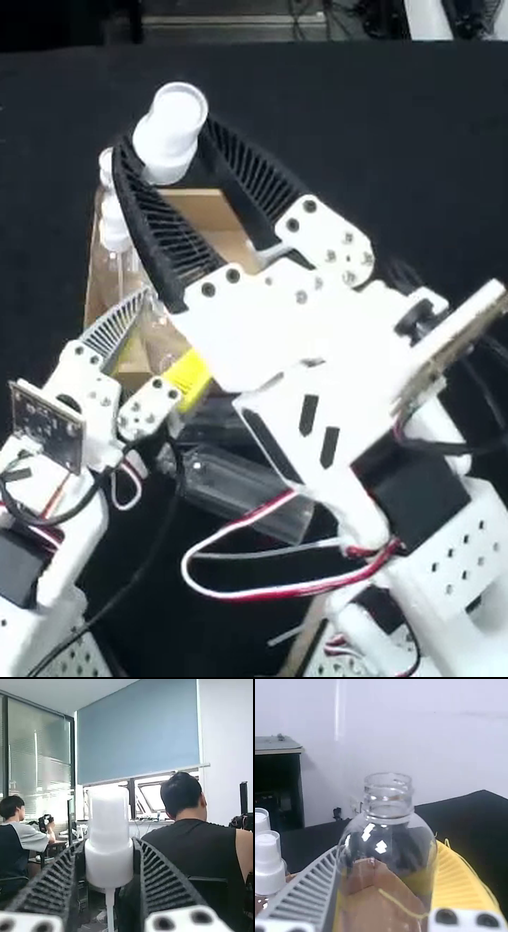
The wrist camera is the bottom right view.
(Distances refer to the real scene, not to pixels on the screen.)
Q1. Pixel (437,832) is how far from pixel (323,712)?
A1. 1.41 m

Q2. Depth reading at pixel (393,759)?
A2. 1.24 m

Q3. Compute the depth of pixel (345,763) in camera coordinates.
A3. 1.68 m

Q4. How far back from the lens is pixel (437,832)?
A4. 0.50 m

